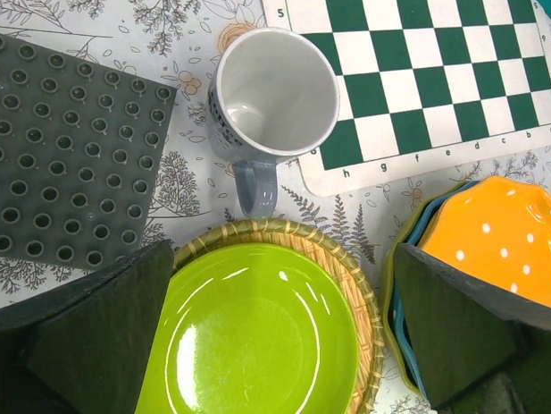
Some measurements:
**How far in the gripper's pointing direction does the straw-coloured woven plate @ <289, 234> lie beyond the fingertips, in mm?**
71 millimetres.

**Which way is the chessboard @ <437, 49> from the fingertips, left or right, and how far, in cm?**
14.4 centimetres right.

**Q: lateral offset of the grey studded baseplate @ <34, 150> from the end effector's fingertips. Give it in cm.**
14.5 centimetres left.

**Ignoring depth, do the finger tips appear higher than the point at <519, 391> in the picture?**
Yep.

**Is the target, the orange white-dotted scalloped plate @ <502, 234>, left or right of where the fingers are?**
Right.

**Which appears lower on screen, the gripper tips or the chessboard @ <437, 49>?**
The gripper tips.

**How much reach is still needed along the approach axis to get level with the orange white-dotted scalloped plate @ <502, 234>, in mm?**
96 millimetres.

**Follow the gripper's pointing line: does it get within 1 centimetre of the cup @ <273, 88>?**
Nope.

